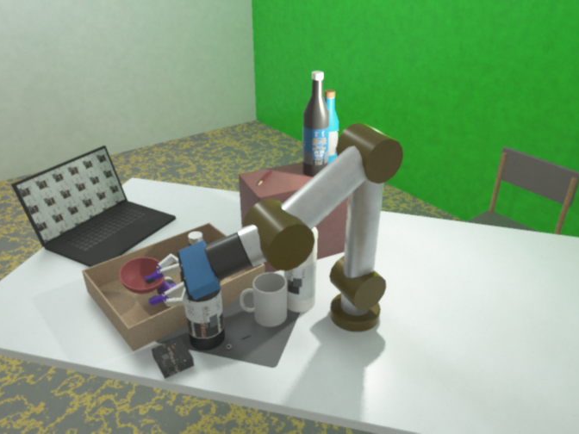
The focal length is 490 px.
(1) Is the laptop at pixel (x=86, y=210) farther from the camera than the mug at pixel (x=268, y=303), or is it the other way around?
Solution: the laptop
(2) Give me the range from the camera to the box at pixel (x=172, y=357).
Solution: 1.18 m
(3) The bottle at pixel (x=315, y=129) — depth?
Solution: 1.40 m
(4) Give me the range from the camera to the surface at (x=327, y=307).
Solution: 1.37 m
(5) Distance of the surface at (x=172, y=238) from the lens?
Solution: 1.55 m
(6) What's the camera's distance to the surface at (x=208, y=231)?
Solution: 1.63 m
